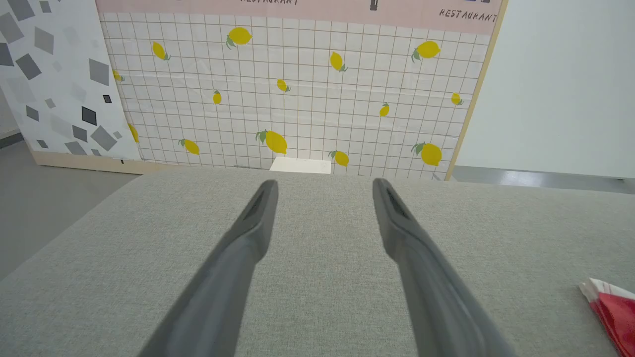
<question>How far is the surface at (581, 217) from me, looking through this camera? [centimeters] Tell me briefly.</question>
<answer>Roughly 33.4 centimeters.</answer>
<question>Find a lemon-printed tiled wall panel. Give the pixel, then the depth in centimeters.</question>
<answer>(297, 99), 82.5 centimeters</answer>
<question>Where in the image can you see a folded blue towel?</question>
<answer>I don't see any folded blue towel in this image.</answer>
